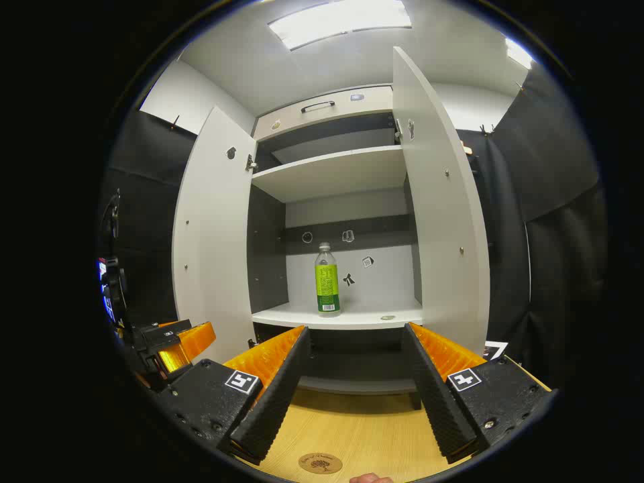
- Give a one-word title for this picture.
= Cupboard
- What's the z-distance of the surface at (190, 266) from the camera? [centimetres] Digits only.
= 37.0
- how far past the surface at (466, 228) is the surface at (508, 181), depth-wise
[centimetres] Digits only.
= 54.9
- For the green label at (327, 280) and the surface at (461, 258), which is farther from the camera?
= green label at (327, 280)
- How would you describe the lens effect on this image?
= Wide fisheye with dark, rounded edges
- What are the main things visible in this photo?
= An open cabinet with a bottle on a shelf, two black and orange gripper jaws, dark curtains and ceiling lights are in view.
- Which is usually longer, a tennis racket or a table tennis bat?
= A tennis racket is usually much longer than a table tennis bat.
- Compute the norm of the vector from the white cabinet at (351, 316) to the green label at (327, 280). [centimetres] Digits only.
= 12.7
